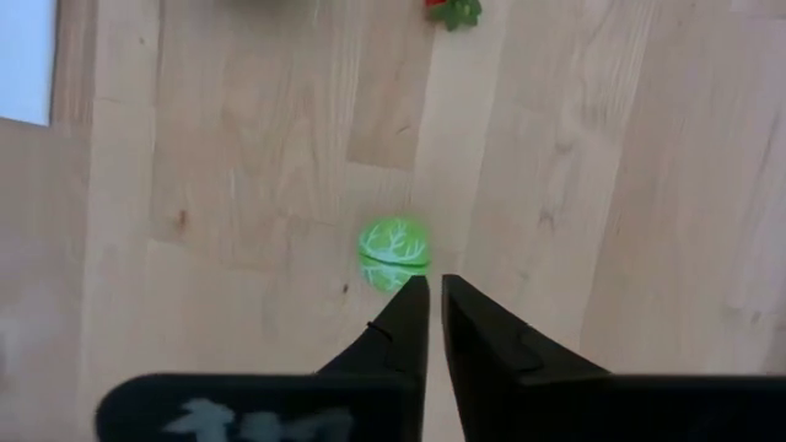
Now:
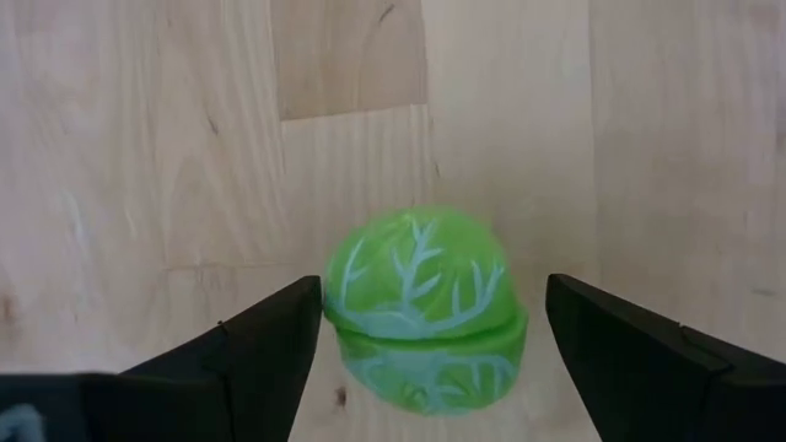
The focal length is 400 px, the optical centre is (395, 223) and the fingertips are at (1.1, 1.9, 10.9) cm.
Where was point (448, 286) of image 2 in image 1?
[406, 246]
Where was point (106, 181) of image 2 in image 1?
[251, 168]
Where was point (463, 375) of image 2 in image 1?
[404, 277]
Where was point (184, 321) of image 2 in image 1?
[277, 240]
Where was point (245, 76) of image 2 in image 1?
[334, 137]
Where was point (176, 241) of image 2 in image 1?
[281, 203]
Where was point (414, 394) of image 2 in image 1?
[386, 282]
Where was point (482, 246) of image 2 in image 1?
[420, 234]
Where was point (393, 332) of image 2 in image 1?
[384, 258]
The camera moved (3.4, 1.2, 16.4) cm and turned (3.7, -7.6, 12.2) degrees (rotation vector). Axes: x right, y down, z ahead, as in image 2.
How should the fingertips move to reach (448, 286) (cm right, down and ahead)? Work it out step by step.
Same point in image 1: (406, 246)
Lens distortion: small
With the camera's turn undone = (406, 246) rotated by (-3.7, 7.6, -12.2) degrees = (467, 264)
Disparity in y = 264 - 286 = -22 px
Pixels from centre = 264 - 223 = 41 px
Depth = (focal length * move down - pixels from centre * move ahead) / disparity = (400 * 1.2 - 41 * 16.4) / (-22) = (480 - 672.4) / (-22) = -192.4 / (-22) = 8.7 cm
Right of the camera = (x - centre x) * depth / focal length = (448 - 395) * 8.7 / 400 = 1.2 cm
Down from the camera = (y - centre y) * depth / focal length = (286 - 223) * 8.7 / 400 = 1.4 cm
Offset = (right, down, depth) - fingertips = (1.2, 1.4, 8.7) - (1.1, 1.9, 10.9) = (0.1, -0.5, -2.2) cm
Would the fingertips close on that exact spot? maybe
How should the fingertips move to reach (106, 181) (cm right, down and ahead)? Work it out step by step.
Same point in image 1: (251, 168)
Lens distortion: small
With the camera's turn undone = (251, 168) rotated by (-3.7, 7.6, -12.2) degrees = (303, 220)
Disparity in x = 303 - 106 = 197 px
Pixels from centre = 303 - 395 = -92 px
Depth = (focal length * move right - pixels from centre * move ahead) / disparity = (400 * 3.4 - (-92) * 16.4) / 197 = (1360 - (-1508.8)) / 197 = 2868.8 / 197 = 14.6 cm
Right of the camera ≈ -10.7 cm
Down from the camera ≈ -1.6 cm
Offset = (right, down, depth) - fingertips = (-10.7, -1.6, 14.6) - (1.1, 1.9, 10.9) = (-11.8, -3.5, 3.7) cm
Would the fingertips close on that exact spot? no
